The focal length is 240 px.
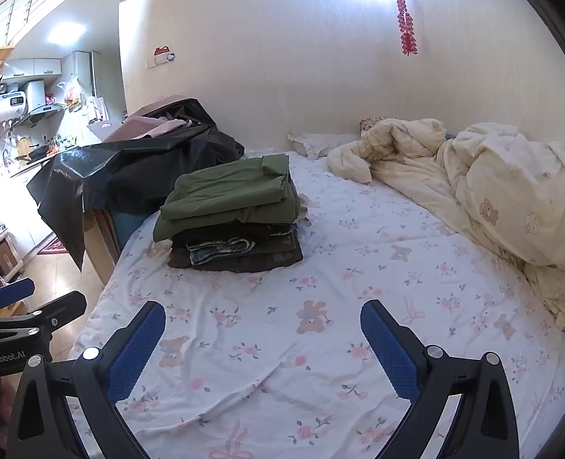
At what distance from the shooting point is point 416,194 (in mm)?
732

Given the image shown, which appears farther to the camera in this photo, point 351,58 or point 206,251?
point 351,58

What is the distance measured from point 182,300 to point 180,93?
154.6 centimetres

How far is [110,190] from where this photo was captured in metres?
0.49

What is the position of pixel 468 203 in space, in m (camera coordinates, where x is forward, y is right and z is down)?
(0.522, 0.538, -0.077)

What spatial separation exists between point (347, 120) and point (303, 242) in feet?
4.56

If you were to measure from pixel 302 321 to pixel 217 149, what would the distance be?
0.97 metres

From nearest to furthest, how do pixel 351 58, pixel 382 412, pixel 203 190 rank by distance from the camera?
1. pixel 382 412
2. pixel 203 190
3. pixel 351 58

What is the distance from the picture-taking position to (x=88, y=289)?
1032 mm

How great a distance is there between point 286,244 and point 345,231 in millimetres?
196

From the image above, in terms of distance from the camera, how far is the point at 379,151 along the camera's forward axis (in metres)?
0.97

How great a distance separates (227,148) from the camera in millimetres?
1132

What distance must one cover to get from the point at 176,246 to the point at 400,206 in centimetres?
66.7

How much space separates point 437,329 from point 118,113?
3.26 meters

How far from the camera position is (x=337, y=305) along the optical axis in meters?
0.38

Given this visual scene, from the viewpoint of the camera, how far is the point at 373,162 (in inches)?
39.11

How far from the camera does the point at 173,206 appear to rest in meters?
0.44

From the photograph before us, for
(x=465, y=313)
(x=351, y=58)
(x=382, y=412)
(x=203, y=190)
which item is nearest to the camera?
(x=382, y=412)

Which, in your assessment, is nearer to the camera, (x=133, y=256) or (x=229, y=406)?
(x=229, y=406)

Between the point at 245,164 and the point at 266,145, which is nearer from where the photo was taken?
the point at 245,164

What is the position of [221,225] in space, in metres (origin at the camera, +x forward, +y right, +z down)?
(0.458, -0.122, -0.009)

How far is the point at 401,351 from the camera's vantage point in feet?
0.25

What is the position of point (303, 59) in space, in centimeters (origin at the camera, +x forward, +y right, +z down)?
(135.1, 16.3, -120.6)
